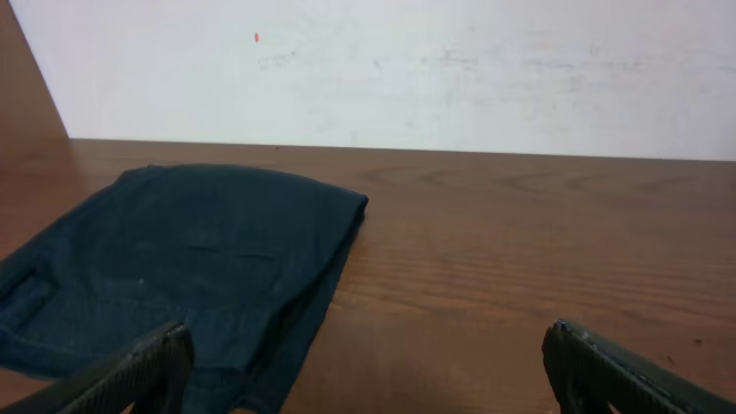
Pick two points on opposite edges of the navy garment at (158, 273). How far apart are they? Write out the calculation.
True span ≈ 24.7 cm
Endpoints: (28, 243), (325, 313)
Span in the image = sqrt((325 - 28)^2 + (313 - 243)^2) = 305 px
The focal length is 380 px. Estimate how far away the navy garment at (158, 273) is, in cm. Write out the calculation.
Depth = focal length * true span / span in the image = 380 * 24.7 / 305 = 30.8 cm
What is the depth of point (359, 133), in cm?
59.2
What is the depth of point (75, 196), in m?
0.46
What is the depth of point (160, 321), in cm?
26.1
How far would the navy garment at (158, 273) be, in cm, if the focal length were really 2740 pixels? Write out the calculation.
Depth = focal length * true span / span in the image = 2740 * 24.7 / 305 = 221.9 cm
